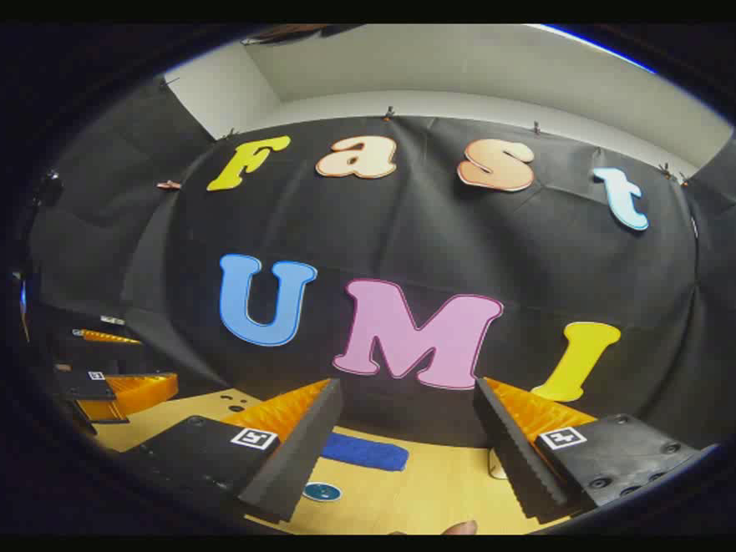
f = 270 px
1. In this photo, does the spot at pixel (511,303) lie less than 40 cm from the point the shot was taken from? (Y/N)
N.
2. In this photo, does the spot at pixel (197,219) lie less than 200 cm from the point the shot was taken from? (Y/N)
Y.
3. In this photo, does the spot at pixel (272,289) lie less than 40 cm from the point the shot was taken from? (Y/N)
N.
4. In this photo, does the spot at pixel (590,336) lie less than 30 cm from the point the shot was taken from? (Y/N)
N.
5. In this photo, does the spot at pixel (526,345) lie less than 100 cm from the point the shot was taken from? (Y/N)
Y.
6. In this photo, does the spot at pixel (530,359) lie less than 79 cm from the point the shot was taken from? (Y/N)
Y.
